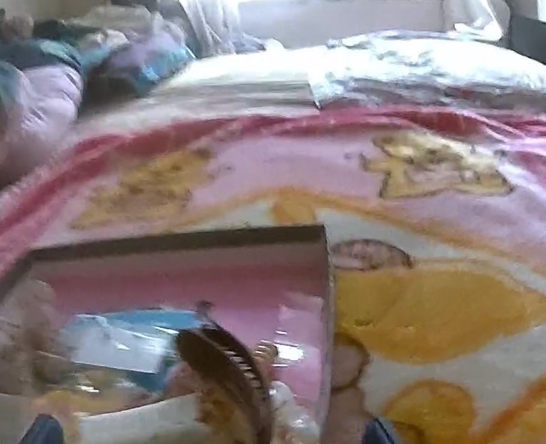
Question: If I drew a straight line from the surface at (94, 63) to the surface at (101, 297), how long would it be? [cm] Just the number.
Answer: 116.9

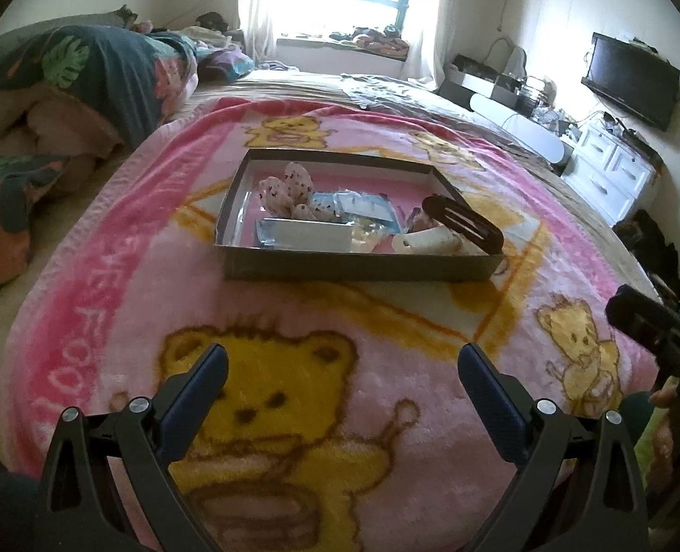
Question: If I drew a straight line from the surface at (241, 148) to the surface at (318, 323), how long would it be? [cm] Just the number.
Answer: 39.0

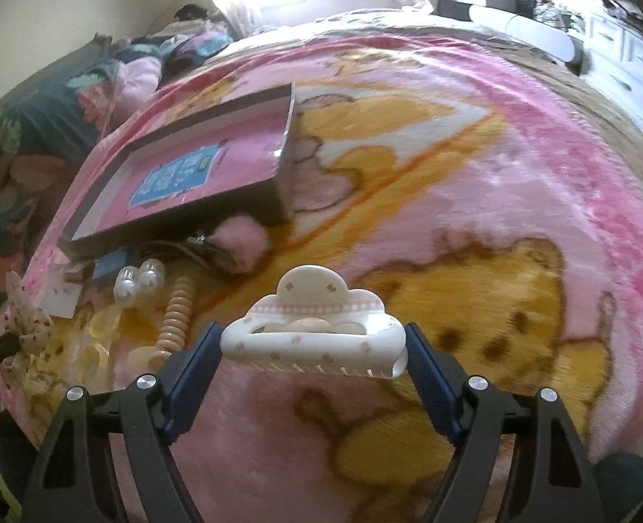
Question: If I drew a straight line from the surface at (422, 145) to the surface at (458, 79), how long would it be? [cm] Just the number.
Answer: 22.8

